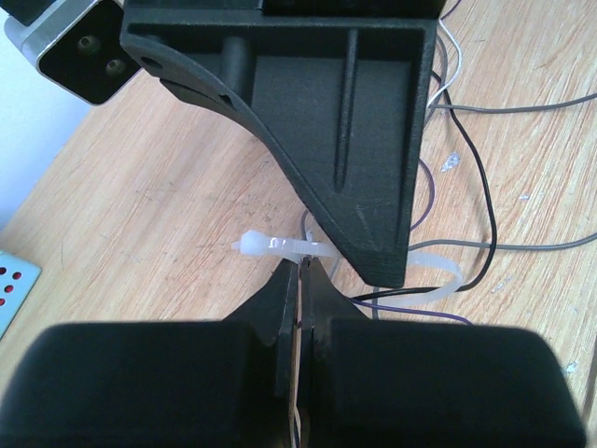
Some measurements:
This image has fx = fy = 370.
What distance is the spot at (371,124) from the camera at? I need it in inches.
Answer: around 4.7 inches
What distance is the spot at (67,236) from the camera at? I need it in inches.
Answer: around 16.6 inches
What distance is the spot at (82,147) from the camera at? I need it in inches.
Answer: around 19.7 inches
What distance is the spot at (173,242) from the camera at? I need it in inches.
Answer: around 13.5 inches
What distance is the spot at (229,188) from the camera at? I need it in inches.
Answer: around 13.4 inches
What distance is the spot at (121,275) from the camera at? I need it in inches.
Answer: around 13.8 inches
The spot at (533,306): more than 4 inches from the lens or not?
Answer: yes
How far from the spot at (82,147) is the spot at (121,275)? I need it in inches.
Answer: around 9.8 inches
